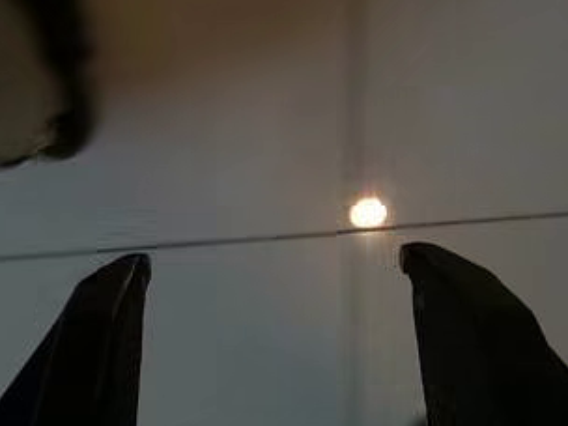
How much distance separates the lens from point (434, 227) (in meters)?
0.675

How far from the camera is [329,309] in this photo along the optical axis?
686mm

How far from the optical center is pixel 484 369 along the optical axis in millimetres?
83

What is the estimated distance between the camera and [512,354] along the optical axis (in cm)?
8.3
